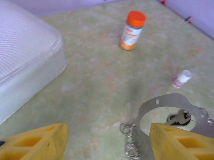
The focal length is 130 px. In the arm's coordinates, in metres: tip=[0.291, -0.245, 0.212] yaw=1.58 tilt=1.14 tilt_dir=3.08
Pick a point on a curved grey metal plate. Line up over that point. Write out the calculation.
Curved grey metal plate: at (167, 102)
Spot straight below the gripper: (92, 153)
Error right in the image ~ 0.078 m
Error up in the image ~ 0.042 m
Image right, in the arm's axes = (cos(yaw), sin(yaw)) = (cos(1.58), sin(1.58)) = (-0.009, 1.000)
Image up, in the arm's axes = (-sin(yaw), cos(yaw)) = (-1.000, -0.009)
Move = error right * image right + error up * image up = 0.078 * (-0.009, 1.000) + 0.042 * (-1.000, -0.009) = (-0.043, 0.078) m
New position = tip + move = (0.291, -0.245) + (-0.043, 0.078) = (0.248, -0.167) m
Distance to move = sqrt((-0.043)**2 + 0.078**2) = 0.089 m
Lined up already (within 0.02 m)? 0.089 >= 0.02, so no
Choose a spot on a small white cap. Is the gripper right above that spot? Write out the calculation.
Small white cap: at (182, 78)
Spot straight below the gripper: (92, 153)
Error right in the image ~ 0.225 m
Error up in the image ~ 0.182 m
Image right, in the arm's axes = (cos(yaw), sin(yaw)) = (cos(1.58), sin(1.58)) = (-0.009, 1.000)
Image up, in the arm's axes = (-sin(yaw), cos(yaw)) = (-1.000, -0.009)
Move = error right * image right + error up * image up = 0.225 * (-0.009, 1.000) + 0.182 * (-1.000, -0.009) = (-0.184, 0.223) m
New position = tip + move = (0.291, -0.245) + (-0.184, 0.223) = (0.107, -0.022) m
Distance to move = sqrt((-0.184)**2 + 0.223**2) = 0.289 m
Lined up (within 0.02 m)? 0.289 >= 0.02, so no
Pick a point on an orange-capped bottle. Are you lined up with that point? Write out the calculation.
Orange-capped bottle: at (133, 30)
Spot straight below the gripper: (92, 153)
Error right in the image ~ 0.084 m
Error up in the image ~ 0.298 m
Image right, in the arm's axes = (cos(yaw), sin(yaw)) = (cos(1.58), sin(1.58)) = (-0.009, 1.000)
Image up, in the arm's axes = (-sin(yaw), cos(yaw)) = (-1.000, -0.009)
Move = error right * image right + error up * image up = 0.084 * (-0.009, 1.000) + 0.298 * (-1.000, -0.009) = (-0.299, 0.081) m
New position = tip + move = (0.291, -0.245) + (-0.299, 0.081) = (-0.008, -0.164) m
Distance to move = sqrt((-0.299)**2 + 0.081**2) = 0.310 m
Lined up (within 0.02 m)? 0.310 >= 0.02, so no
